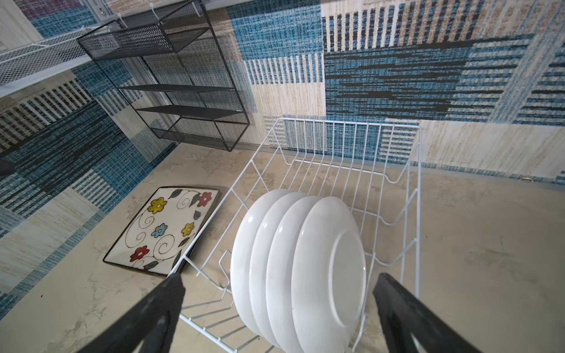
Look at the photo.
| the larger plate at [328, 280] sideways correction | Right 2.3 inches. |
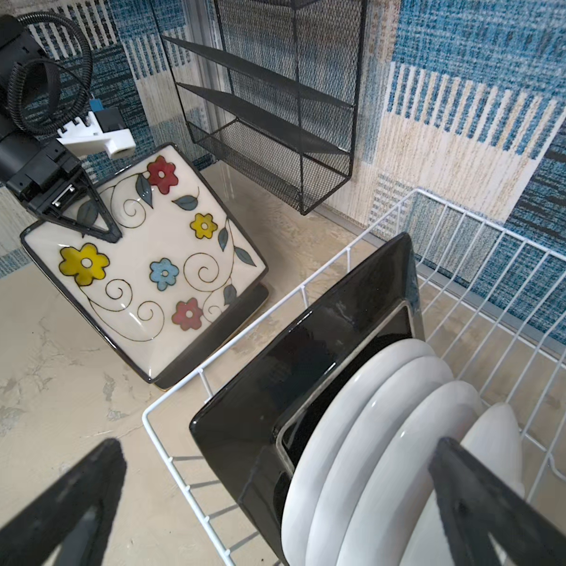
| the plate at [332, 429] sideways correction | Right 1.4 inches. |
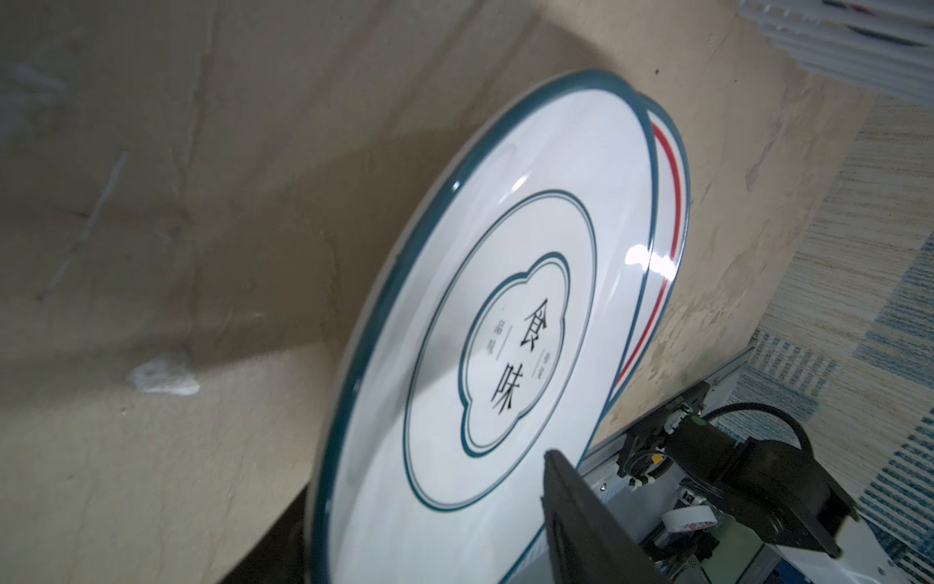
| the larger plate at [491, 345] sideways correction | Right 0.8 inches. |
